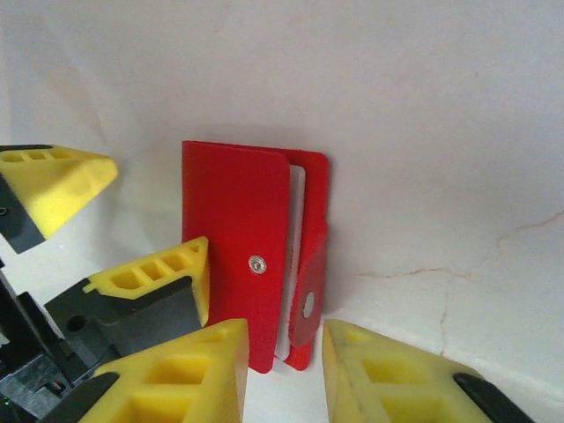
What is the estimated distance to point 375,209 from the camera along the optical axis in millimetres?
143

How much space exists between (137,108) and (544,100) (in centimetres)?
20.5

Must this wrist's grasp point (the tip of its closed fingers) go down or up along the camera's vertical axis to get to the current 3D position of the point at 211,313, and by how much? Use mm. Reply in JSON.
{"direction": "down", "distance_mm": 22}

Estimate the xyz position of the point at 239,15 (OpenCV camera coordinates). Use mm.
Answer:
(-20, -94, 165)

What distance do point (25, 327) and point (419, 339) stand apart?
15.9cm

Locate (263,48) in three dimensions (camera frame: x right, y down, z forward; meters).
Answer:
(-0.008, -0.076, 0.160)

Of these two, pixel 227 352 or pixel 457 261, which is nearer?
pixel 227 352

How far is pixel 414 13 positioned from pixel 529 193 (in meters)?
0.075

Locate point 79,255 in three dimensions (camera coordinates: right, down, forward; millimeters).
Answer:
(-163, 35, 279)

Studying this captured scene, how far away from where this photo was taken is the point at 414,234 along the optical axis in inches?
5.35

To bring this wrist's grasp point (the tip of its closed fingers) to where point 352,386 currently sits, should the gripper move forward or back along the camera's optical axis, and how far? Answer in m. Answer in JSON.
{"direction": "back", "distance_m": 0.033}

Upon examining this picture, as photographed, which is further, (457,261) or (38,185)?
(38,185)

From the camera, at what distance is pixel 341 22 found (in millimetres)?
139

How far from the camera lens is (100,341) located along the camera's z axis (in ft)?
0.405

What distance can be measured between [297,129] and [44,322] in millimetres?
145

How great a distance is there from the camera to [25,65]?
28.4 centimetres

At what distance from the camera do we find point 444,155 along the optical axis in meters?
0.126

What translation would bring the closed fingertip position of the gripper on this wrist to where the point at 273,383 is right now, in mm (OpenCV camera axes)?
(-5, 60, 93)

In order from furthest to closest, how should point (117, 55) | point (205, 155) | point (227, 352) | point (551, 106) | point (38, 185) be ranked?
point (117, 55) > point (38, 185) > point (205, 155) > point (551, 106) > point (227, 352)

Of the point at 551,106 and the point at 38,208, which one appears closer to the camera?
the point at 551,106

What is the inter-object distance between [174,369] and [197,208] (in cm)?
11.6

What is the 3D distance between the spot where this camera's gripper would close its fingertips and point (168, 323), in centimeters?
6.8

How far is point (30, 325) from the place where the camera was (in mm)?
138

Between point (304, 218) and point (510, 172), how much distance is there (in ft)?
0.256

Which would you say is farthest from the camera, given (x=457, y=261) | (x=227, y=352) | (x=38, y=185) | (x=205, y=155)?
(x=38, y=185)

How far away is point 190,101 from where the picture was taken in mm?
190

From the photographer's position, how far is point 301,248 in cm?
15.8
